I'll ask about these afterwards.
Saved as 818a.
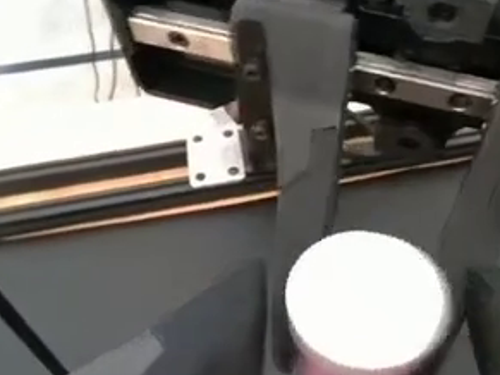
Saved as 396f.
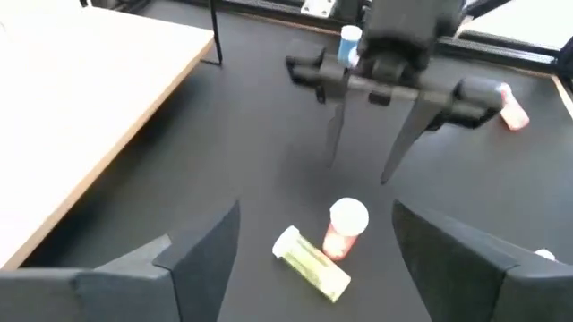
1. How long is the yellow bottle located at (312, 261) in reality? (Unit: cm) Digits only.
6.5
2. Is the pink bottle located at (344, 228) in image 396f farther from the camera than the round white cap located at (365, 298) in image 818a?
Yes
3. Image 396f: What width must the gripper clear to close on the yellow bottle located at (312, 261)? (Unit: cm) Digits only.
2.5
